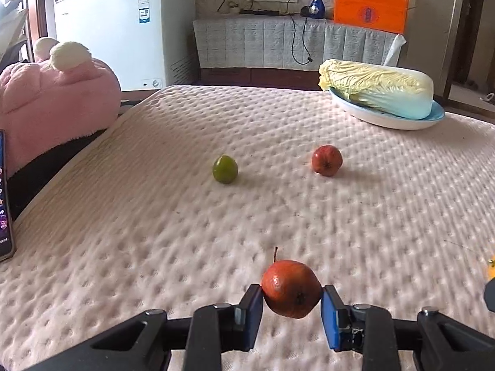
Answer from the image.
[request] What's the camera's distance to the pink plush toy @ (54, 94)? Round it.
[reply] The depth is 11 inches.
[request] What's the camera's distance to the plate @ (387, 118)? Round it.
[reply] The depth is 16 inches.
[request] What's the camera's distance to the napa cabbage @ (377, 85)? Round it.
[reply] The depth is 17 inches.
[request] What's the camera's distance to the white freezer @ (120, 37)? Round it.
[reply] The depth is 52 inches.
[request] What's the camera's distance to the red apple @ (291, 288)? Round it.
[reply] The depth is 6 inches.
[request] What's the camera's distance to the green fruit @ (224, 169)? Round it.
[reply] The depth is 12 inches.
